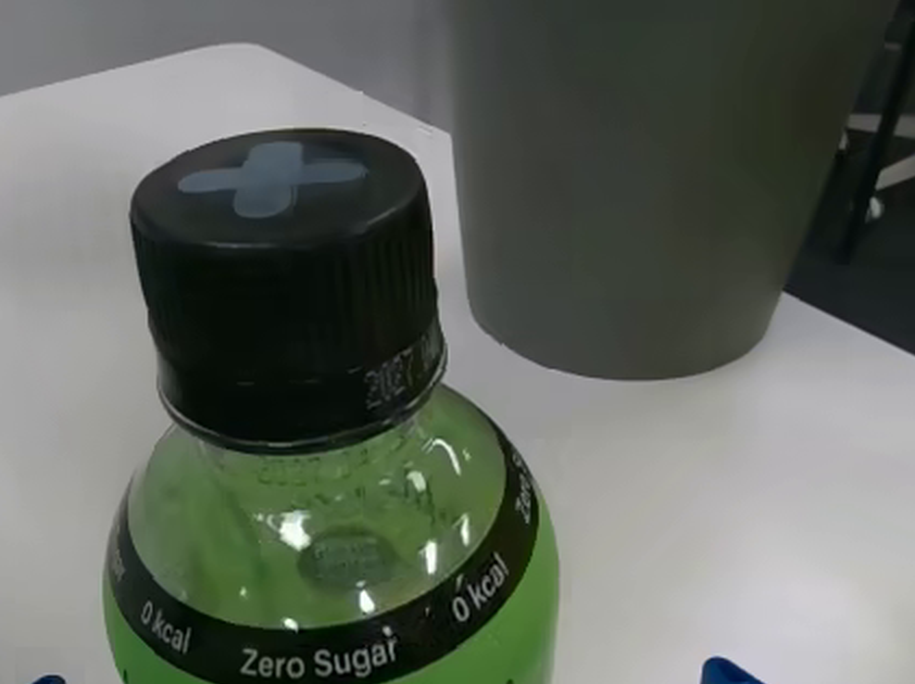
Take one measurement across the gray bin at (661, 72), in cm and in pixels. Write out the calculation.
Real size ≈ 15.9 cm
Edge pixels: (453, 61), (870, 61)
Size in pixels = 870 − 453 = 417 px
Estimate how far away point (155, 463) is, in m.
0.105
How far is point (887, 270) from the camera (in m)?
1.840
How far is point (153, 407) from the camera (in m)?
0.401
